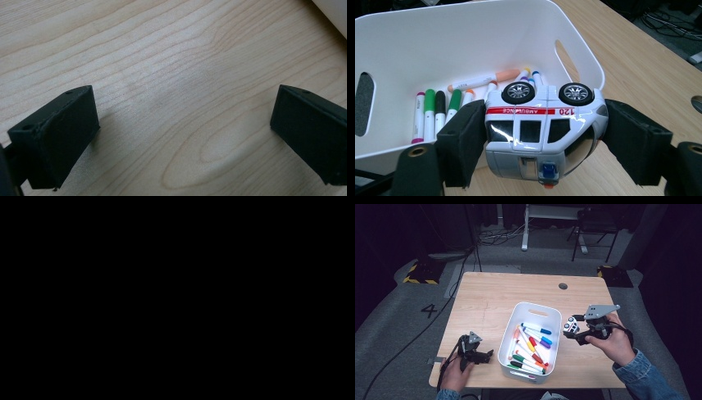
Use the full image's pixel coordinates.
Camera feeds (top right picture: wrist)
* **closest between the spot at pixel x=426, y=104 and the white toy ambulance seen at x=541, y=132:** the white toy ambulance seen at x=541, y=132
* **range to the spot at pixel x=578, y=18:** 0.476 m
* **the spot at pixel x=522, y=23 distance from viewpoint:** 0.278 m
